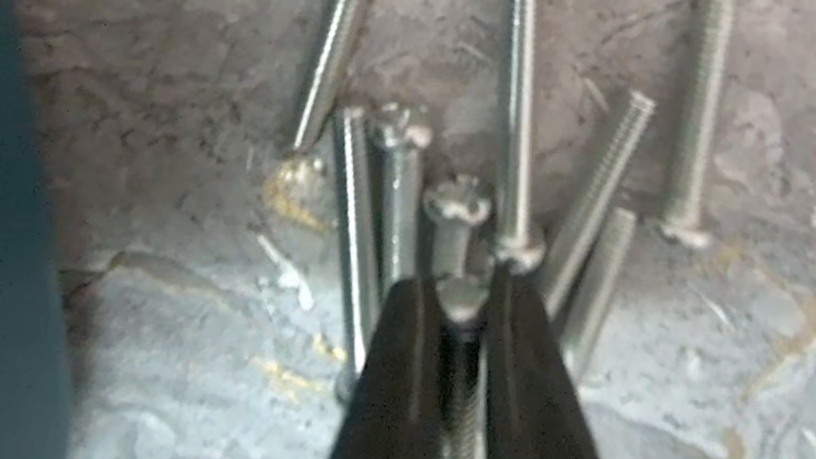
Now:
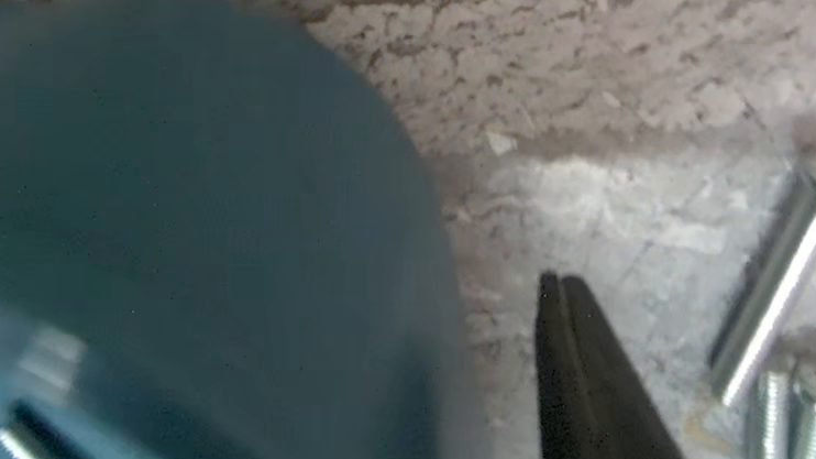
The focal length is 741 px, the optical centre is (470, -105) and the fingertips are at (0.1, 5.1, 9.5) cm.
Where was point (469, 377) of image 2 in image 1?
[26, 118]
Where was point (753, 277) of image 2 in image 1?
out of view
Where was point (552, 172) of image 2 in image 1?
out of view
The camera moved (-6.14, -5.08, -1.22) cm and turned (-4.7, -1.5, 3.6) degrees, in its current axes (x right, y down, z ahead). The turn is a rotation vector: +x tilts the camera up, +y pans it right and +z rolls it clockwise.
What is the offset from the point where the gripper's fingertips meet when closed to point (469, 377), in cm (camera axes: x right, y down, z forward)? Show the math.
Same point in image 1: (26, 118)
Lens distortion: small
With the camera's turn undone = (26, 118) rotated by (4.7, 1.5, -3.6) degrees = (74, 76)
Disparity in x = 74 − 469 = -395 px
Pixels from centre = 74 − 470 = -396 px
Depth = (focal length × move right − pixels from centre × move ahead) / disparity = (741 × (-6.14) − (-396) × (-1.22)) / (-395) = (-4549.74 − 483.12) / (-395) = -5032.86 / (-395) = 12.7 cm
Right of the camera ≈ 0.0 cm
Down from the camera ≈ 7.7 cm
From the fingertips = (right, down, depth) − fingertips = (0.0, 7.7, 12.7) − (0.1, 5.1, 9.5) = (-0.1, 2.6, 3.2) cm
Between the fingers? no
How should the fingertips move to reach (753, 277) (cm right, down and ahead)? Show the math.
Same point in image 1: out of view, so can't triangulate
Estimated depth ≈ 11.7 cm
Right of the camera ≈ 4.5 cm
Down from the camera ≈ 5.7 cm
From the fingertips = (right, down, depth) − fingertips = (4.5, 5.7, 11.7) − (0.1, 5.1, 9.5) = (4.4, 0.6, 2.2) cm
Between the fingers? no
